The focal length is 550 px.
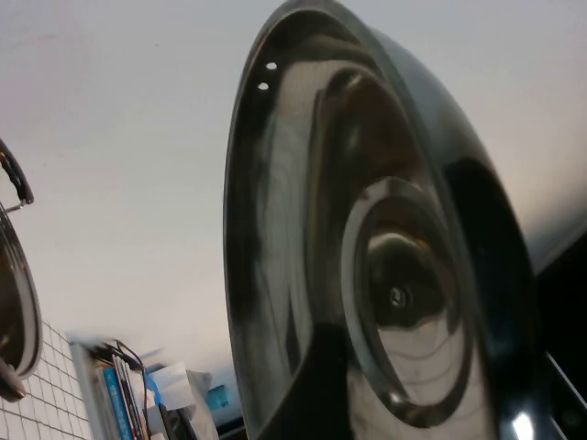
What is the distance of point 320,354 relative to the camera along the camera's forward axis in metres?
0.095

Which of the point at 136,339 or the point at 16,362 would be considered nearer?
the point at 16,362

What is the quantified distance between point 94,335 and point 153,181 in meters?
0.509

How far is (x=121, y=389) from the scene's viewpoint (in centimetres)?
116.6

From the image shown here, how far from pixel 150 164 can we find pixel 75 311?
1.380ft

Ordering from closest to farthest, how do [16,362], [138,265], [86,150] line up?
[16,362]
[86,150]
[138,265]

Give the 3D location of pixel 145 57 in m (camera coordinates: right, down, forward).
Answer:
(-0.148, -0.175, 0.572)

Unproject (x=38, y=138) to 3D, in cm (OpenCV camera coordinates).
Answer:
(-27.7, -9.8, 61.5)

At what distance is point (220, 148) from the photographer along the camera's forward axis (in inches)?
29.32

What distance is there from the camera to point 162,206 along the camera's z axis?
32.08 inches

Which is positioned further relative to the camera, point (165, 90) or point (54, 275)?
point (54, 275)

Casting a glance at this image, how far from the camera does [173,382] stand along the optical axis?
143.1cm

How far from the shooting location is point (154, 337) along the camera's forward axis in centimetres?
122.9

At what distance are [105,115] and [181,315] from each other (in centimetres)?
63.4

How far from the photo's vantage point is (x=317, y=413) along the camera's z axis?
7.8cm

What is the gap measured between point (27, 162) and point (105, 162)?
0.088 meters

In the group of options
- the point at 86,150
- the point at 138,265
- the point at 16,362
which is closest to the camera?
the point at 16,362

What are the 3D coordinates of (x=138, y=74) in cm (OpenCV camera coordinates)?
(-16.0, -16.1, 58.8)

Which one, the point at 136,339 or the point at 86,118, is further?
the point at 136,339

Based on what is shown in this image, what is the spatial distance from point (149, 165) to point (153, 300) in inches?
16.61

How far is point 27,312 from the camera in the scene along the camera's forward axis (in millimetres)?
523

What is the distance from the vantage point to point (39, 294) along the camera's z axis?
2.979 feet

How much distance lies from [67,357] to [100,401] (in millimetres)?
137
